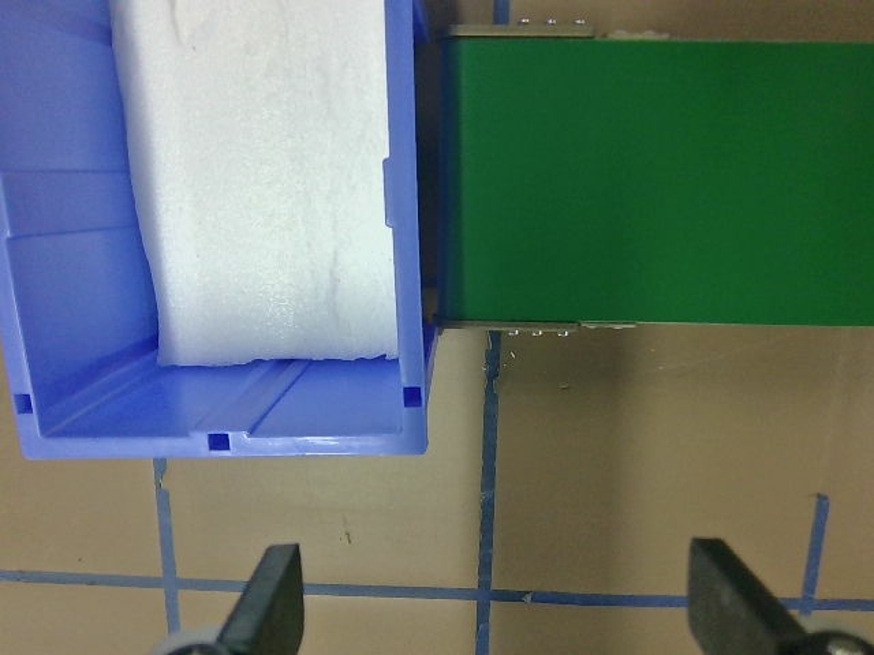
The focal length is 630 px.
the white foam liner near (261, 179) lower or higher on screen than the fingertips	higher
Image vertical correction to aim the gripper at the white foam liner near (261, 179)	up
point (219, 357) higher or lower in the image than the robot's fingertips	higher
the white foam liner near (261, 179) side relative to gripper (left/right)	left
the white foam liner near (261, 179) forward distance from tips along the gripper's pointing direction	23.7 cm
